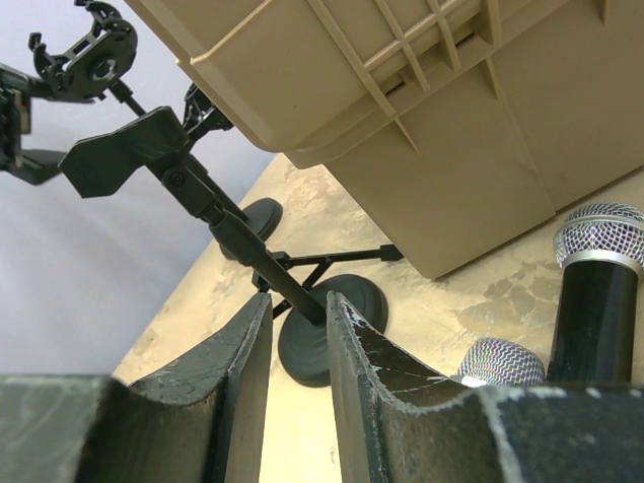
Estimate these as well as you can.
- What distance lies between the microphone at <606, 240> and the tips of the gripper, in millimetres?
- 194 mm
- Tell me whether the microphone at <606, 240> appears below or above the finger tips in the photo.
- above
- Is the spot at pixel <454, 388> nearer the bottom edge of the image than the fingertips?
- yes
